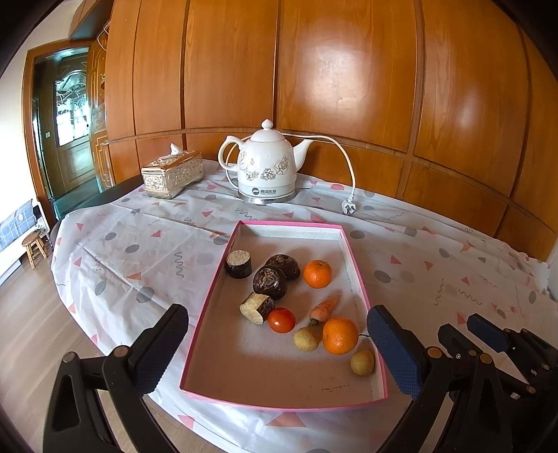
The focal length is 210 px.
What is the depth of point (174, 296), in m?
0.267
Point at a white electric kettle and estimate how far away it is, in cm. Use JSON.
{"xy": [266, 163], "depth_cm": 45.7}
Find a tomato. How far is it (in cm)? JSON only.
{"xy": [281, 320], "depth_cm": 21.9}
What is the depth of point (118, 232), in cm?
39.8
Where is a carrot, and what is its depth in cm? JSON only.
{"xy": [324, 308], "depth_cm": 23.5}
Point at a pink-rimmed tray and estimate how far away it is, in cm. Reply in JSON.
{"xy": [359, 278], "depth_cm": 26.7}
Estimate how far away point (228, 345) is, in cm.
21.2
